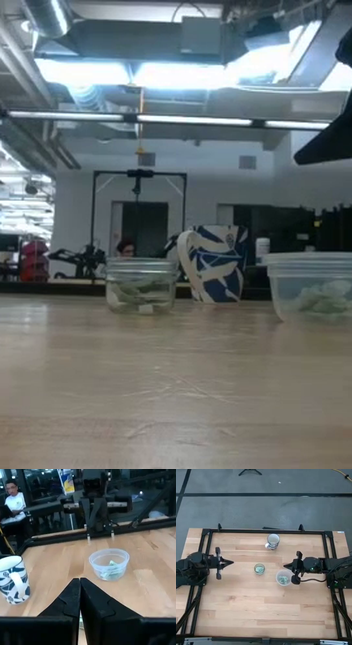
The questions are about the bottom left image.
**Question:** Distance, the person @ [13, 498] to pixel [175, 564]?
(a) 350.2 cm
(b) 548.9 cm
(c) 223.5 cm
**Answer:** (c)

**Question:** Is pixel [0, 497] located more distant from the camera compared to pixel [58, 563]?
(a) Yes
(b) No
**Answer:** (a)

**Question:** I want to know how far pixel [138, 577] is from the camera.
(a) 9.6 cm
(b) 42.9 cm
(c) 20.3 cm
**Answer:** (b)

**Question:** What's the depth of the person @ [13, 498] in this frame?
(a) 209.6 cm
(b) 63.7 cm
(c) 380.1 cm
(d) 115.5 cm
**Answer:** (a)

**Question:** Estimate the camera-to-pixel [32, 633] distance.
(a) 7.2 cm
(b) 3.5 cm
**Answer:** (b)

